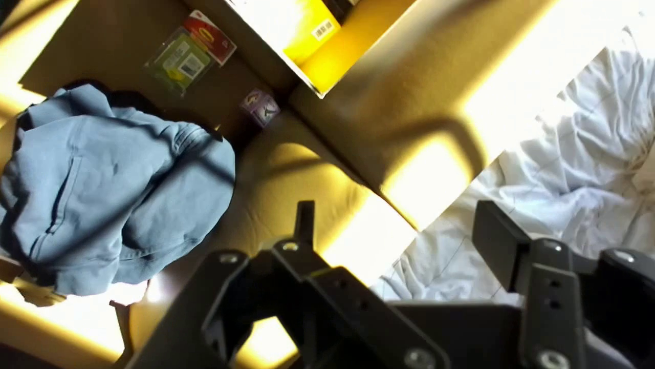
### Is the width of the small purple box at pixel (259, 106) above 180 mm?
No.

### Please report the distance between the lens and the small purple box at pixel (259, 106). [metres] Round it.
0.90

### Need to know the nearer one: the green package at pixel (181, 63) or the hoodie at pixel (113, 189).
hoodie

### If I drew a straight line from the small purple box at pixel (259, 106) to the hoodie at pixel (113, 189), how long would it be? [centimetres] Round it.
37

